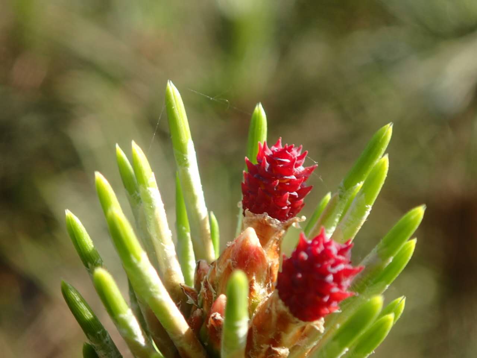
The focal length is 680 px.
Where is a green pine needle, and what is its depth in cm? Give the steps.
Position in the image: (188, 173)
Edges: (170, 80), (208, 261)
Apparent size = √((208 − 170)² + (261 − 80)²) = 185 px
Physical size ≈ 1.3 cm
Distance = focal length × physical size ÷ apparent size = 680 × 1.3 ÷ 185 = 4.8 cm
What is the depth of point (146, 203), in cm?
4.5
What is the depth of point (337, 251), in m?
0.038
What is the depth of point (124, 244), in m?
0.038
